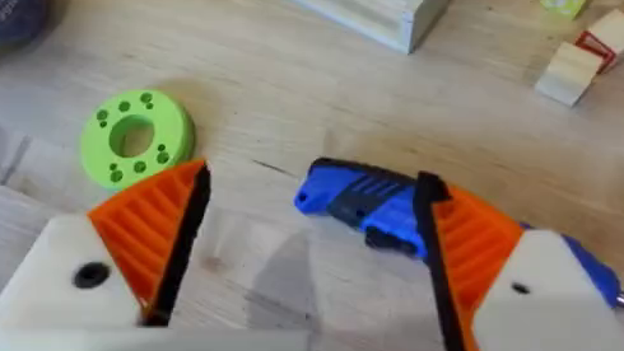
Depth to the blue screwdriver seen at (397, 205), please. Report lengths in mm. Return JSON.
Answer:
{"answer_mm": 306}
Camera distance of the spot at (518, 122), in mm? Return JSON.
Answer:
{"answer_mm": 356}
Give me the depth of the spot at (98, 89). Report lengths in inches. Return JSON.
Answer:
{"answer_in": 16.0}
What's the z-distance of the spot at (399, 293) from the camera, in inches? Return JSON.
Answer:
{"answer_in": 12.8}
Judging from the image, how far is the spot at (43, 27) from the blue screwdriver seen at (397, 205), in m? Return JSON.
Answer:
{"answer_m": 0.376}
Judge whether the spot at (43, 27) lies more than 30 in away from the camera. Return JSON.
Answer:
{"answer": false}
